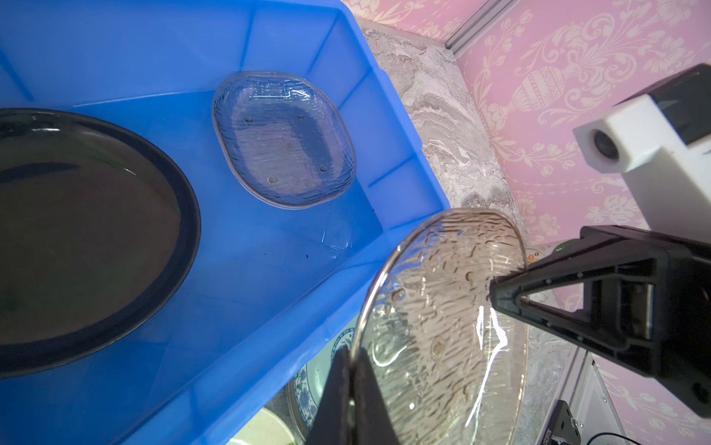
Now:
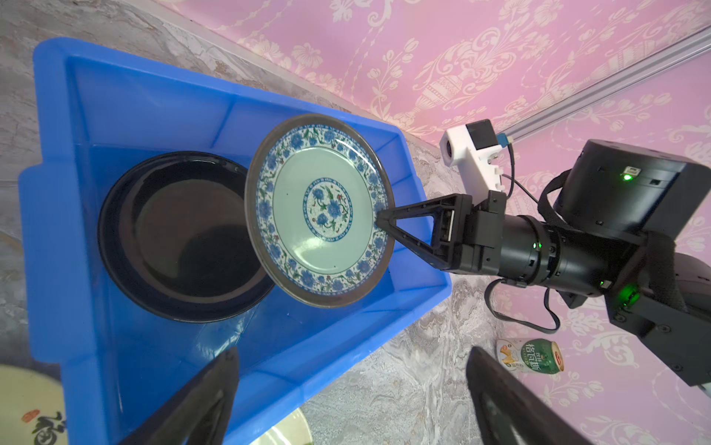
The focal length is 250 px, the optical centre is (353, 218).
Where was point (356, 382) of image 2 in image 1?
hidden
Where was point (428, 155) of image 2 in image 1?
[409, 48]
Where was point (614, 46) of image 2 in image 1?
out of view
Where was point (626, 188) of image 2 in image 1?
moved
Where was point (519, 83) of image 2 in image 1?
out of view
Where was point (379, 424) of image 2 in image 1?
hidden
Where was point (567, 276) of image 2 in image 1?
moved
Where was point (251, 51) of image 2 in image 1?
out of view
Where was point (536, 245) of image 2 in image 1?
moved
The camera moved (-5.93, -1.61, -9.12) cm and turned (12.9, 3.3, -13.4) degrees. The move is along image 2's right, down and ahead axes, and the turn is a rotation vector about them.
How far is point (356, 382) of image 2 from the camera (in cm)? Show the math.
Match in image 1: hidden, so can't triangulate
Depth ≈ 31.8 cm
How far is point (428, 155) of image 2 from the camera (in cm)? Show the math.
Match in image 1: (409, 48)
Lens distortion: small, but non-square pixels can throw off triangulation
Depth ≈ 65.6 cm
